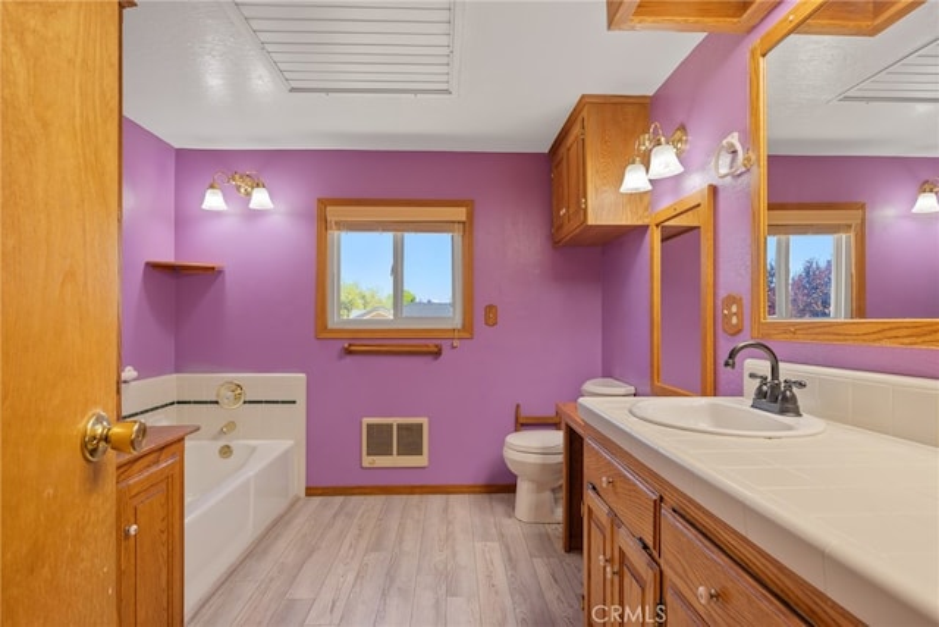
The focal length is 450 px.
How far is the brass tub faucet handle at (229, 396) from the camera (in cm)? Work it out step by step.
Edges: (217, 394), (245, 394)
Real size ≈ 18.4 cm
Apparent size = 245 - 217 = 28 px
Distance = focal length · real size / apparent size = 450 · 18.4 / 28 = 295.7 cm
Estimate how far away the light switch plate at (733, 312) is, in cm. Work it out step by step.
Edges: (731, 293), (732, 336)
Real size ≈ 15.3 cm
Apparent size = √((732 - 731)² + (336 - 293)²) = 43 px
Distance = focal length · real size / apparent size = 450 · 15.3 / 43 = 160.1 cm
